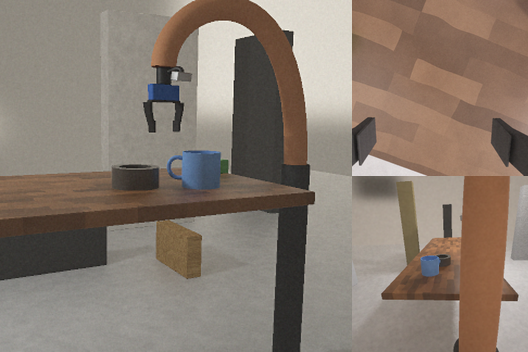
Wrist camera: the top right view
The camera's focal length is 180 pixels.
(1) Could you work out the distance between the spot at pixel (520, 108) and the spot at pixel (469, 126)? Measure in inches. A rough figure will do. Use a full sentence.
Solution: A straight line from the spot at pixel (520, 108) to the spot at pixel (469, 126) would be 3 inches long.
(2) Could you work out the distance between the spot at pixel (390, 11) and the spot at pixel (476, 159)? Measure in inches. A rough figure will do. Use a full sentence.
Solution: A straight line from the spot at pixel (390, 11) to the spot at pixel (476, 159) would be 10 inches long.
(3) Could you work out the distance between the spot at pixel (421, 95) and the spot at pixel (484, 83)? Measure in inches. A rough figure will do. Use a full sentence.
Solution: A straight line from the spot at pixel (421, 95) to the spot at pixel (484, 83) would be 4 inches long.
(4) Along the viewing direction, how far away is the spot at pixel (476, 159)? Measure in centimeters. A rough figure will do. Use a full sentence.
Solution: The camera is separated from the spot at pixel (476, 159) by 28 centimeters.
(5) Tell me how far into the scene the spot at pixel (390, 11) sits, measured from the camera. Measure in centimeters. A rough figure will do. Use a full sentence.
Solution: The range from the camera to the spot at pixel (390, 11) is 24 centimeters.
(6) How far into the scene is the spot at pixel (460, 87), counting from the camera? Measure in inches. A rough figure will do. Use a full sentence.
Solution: In camera coordinates, the spot at pixel (460, 87) has a depth of 10 inches.
